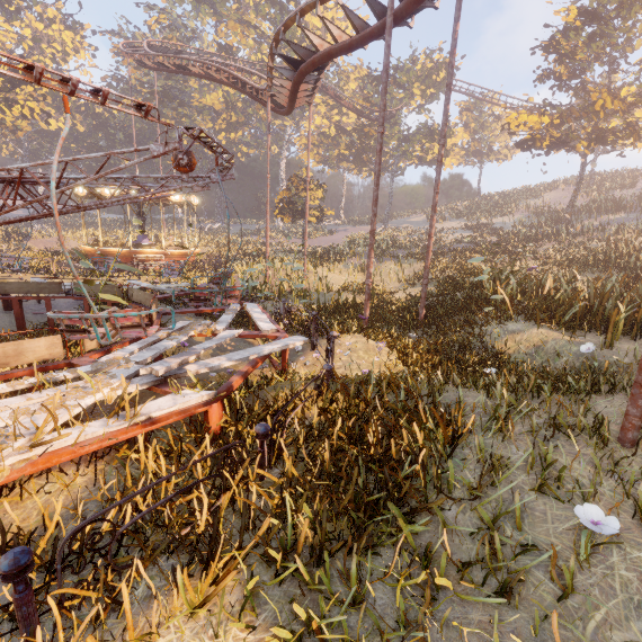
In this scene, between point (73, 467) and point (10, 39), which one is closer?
point (73, 467)

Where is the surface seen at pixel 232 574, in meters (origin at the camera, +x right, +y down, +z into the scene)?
(-0.55, 1.59, 2.21)

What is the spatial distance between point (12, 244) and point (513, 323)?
4336 centimetres

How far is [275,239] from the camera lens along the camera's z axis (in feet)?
159

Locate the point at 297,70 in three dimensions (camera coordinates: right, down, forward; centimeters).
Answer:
(-86, -941, 1390)

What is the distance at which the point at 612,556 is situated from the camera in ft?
8.32

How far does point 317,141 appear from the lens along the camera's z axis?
57342 millimetres

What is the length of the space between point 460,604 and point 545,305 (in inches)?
393

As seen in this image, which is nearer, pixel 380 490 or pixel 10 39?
pixel 380 490

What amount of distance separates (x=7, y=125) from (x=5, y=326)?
163 feet

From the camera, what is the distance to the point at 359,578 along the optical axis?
7.78 ft

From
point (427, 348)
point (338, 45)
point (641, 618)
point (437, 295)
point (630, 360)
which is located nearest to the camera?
point (641, 618)

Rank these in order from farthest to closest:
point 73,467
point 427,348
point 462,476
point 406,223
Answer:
point 406,223 > point 427,348 > point 73,467 > point 462,476

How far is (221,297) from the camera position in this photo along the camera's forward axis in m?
6.81

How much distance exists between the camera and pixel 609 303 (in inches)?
388

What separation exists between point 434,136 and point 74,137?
63.3 m

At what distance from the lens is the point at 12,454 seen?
118 inches

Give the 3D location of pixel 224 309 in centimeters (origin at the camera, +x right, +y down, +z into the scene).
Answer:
(-255, -29, 959)

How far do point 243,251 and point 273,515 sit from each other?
103ft

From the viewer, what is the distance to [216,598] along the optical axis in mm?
2251

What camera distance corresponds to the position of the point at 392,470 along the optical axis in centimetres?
352

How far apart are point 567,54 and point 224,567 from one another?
110ft

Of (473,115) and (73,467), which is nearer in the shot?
(73,467)
